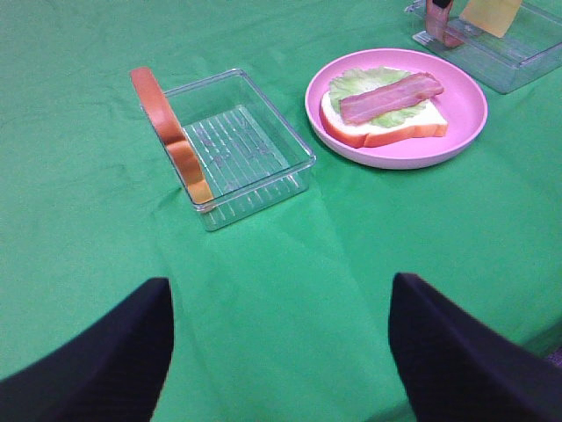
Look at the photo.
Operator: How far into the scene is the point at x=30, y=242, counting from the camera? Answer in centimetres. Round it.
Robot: 45 centimetres.
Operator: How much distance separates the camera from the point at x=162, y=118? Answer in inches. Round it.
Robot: 15 inches.
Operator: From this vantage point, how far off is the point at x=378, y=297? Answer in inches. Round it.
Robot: 15 inches.
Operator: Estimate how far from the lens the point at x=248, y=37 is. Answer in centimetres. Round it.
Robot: 69 centimetres.
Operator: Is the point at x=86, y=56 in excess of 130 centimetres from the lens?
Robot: No.
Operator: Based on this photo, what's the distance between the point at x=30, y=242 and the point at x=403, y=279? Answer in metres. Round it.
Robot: 0.44 metres.
